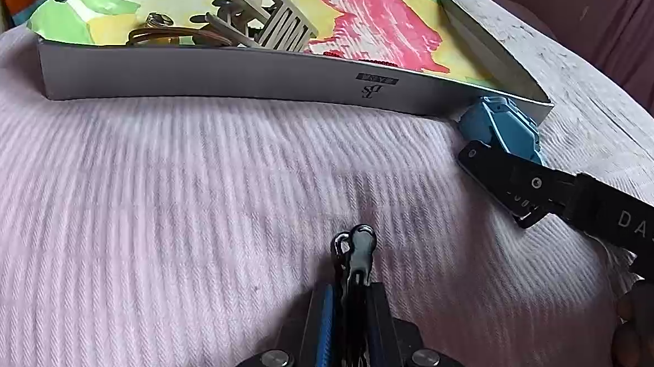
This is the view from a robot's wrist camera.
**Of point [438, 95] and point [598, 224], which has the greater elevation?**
Point [598, 224].

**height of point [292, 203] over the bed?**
Around 0.000 m.

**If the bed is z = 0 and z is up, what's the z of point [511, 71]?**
Around 0.022 m.

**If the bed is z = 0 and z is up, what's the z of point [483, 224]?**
Around 0.000 m.

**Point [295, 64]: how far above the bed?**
Around 0.018 m.

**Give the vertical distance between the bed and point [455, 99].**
Around 0.016 m.

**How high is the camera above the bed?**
Around 0.094 m.

